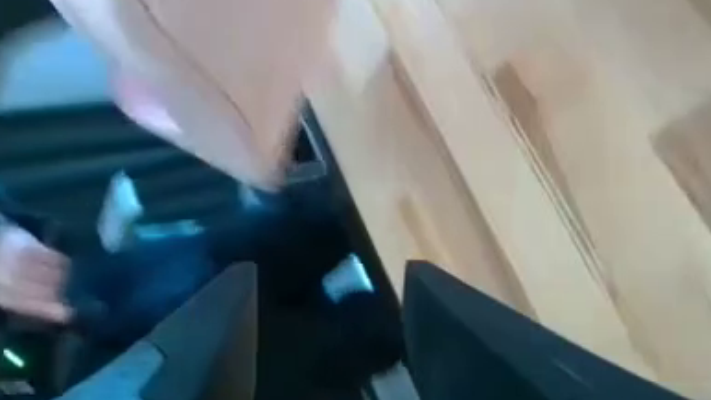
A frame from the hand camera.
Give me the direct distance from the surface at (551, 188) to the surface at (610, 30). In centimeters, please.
6.9 centimeters.
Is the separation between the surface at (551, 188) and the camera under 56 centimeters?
Yes.
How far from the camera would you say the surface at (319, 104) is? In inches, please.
16.1 inches.
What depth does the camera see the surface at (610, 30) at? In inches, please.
9.2 inches.
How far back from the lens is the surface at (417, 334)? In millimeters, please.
98 millimeters.
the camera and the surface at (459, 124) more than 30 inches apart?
No.
